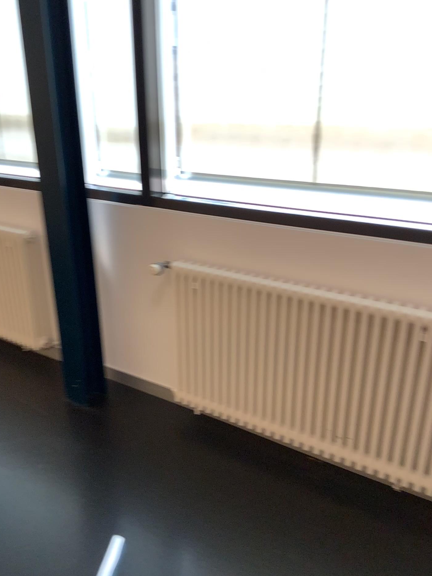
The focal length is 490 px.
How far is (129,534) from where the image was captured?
185 centimetres

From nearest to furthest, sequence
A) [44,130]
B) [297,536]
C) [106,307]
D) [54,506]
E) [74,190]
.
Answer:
[297,536], [54,506], [44,130], [74,190], [106,307]

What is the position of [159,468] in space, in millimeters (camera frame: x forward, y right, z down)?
(2180, -251, 801)

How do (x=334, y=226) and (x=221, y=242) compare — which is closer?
(x=334, y=226)

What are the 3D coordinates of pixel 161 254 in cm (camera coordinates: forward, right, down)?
(231, -26, -16)

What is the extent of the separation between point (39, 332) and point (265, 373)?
4.66ft

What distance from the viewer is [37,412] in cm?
254

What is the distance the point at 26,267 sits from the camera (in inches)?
110

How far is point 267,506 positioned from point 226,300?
859mm

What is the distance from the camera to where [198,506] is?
6.49ft

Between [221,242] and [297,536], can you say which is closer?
[297,536]

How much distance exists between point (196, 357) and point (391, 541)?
42.3 inches

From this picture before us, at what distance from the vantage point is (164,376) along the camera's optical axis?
2439mm

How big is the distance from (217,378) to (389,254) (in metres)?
0.96

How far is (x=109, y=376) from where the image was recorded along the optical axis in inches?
112

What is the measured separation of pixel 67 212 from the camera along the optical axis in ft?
8.00

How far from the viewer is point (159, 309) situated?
2.32 metres

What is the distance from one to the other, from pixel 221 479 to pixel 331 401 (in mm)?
589

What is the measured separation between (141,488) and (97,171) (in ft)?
4.82

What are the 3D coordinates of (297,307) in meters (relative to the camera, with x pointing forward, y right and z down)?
(1.95, 0.33, 0.08)

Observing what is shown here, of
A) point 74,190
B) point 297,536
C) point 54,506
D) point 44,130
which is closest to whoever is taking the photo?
point 297,536

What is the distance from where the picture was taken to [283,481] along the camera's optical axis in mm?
2112

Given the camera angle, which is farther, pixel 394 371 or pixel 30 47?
pixel 30 47
